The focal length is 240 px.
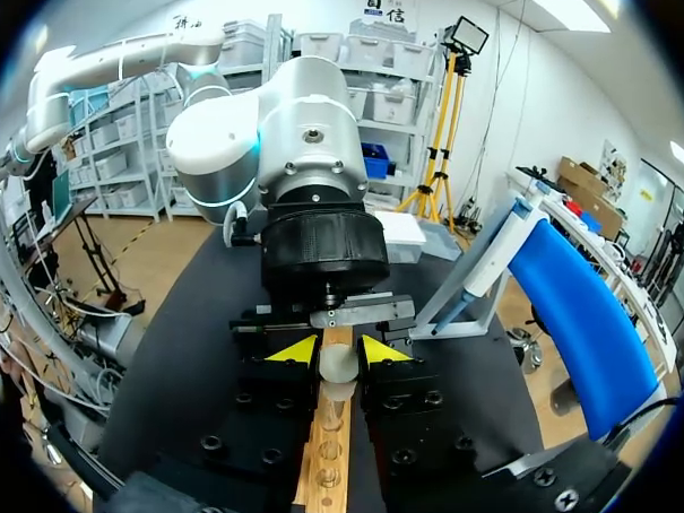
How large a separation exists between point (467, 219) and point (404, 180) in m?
1.109

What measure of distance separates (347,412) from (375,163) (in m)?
1.643

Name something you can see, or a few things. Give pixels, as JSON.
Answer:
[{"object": "stopper", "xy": [336, 366]}]

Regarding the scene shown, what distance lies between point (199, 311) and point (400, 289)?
1.297 feet

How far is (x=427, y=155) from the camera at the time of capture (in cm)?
157.2

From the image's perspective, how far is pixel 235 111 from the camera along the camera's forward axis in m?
0.187

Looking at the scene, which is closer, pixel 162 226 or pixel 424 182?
pixel 424 182

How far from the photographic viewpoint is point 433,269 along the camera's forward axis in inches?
20.75

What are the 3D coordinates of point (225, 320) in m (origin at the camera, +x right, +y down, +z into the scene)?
(-0.204, 0.113, 0.374)

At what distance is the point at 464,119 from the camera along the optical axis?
181.1 centimetres

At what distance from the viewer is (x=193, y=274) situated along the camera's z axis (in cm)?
44.9

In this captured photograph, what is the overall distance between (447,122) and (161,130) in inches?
103.08

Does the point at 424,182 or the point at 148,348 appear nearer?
the point at 148,348

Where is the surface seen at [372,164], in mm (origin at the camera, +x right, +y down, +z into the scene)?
(219, -659, 1611)

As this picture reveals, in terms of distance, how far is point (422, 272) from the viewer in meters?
0.517

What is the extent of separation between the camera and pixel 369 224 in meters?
0.110

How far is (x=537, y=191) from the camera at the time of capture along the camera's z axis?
0.562 ft

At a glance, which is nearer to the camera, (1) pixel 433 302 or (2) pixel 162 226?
(1) pixel 433 302
